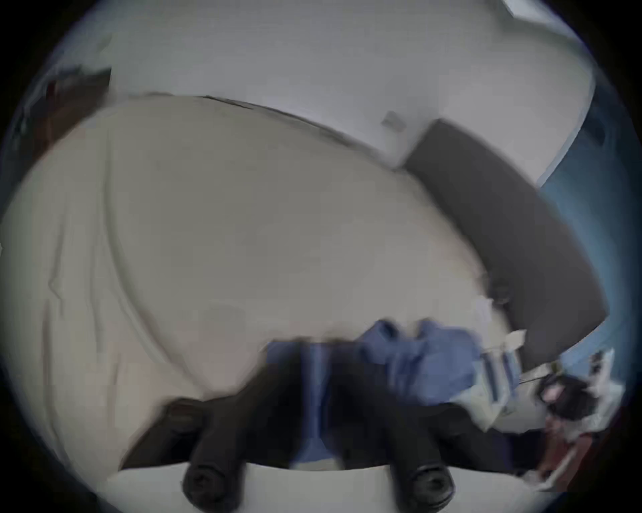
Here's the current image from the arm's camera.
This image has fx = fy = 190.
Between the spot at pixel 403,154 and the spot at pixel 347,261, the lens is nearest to the spot at pixel 347,261.
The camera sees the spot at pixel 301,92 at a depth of 803 mm.
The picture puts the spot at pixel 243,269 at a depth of 238 mm.
